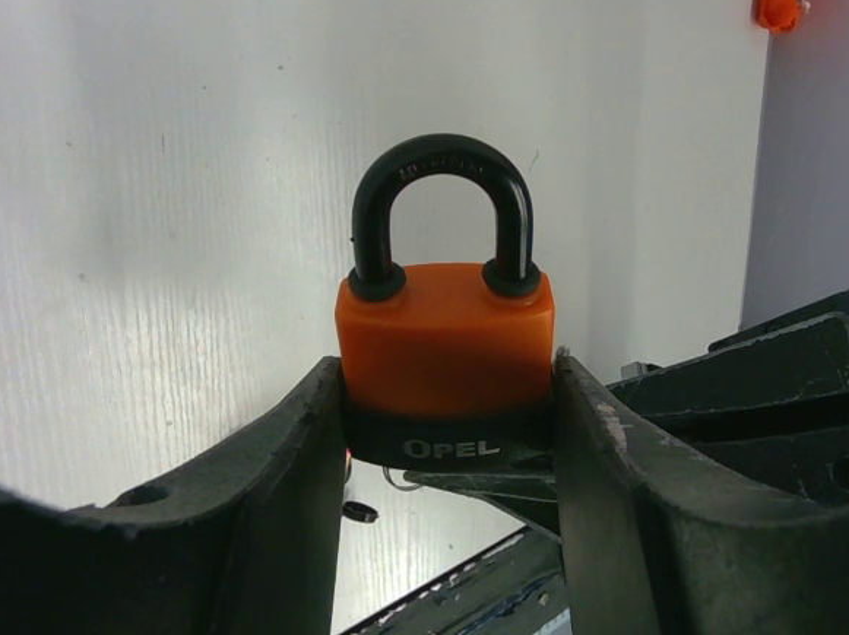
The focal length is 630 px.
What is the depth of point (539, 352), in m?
0.120
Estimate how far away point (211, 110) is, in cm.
30.5
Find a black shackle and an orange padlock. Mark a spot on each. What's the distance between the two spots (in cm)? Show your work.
Black shackle: at (440, 154), depth ≈ 10.2 cm
Orange padlock: at (444, 324), depth ≈ 11.6 cm
Difference across the image ≈ 2.8 cm
Depth difference = 11.6 − 10.2 = 1.4 cm
Distance = √(difference across the image² + depth difference²) = √(2.8² + 1.4²) = 3.1 cm
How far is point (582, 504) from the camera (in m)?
0.102
